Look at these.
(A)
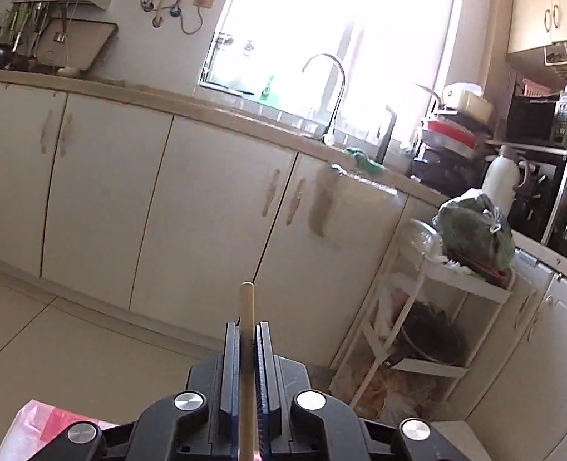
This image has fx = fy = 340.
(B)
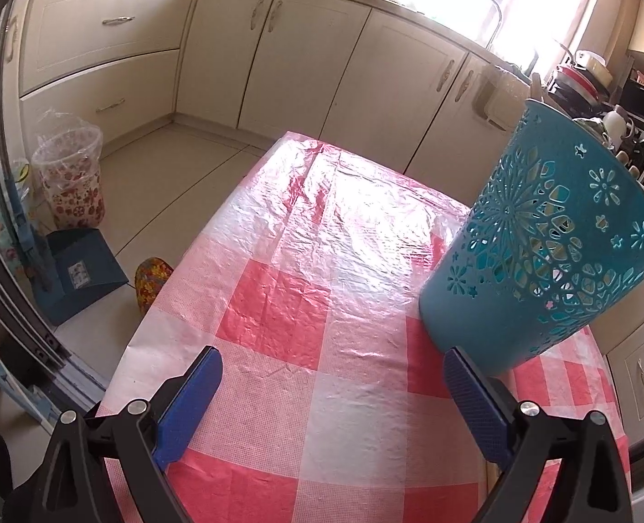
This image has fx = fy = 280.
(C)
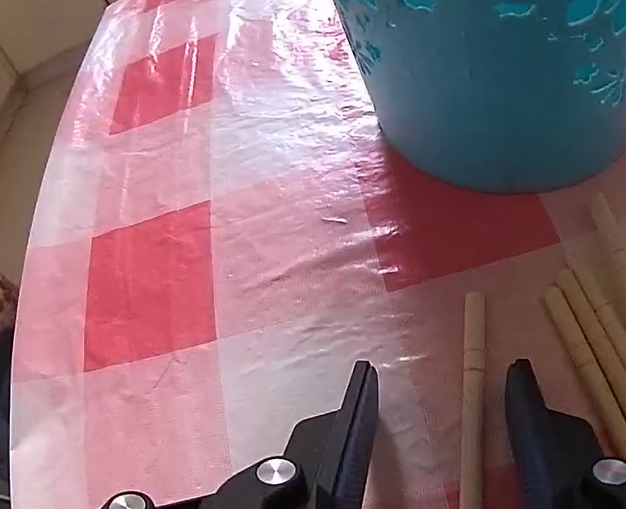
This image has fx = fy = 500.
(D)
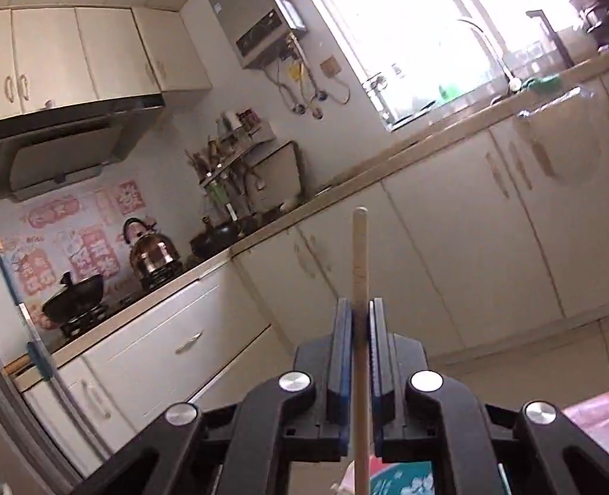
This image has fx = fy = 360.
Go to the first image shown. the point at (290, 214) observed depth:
39.6 inches
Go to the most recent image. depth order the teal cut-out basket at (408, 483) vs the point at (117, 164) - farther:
The point at (117, 164)
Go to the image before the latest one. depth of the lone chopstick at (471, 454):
4.5 inches
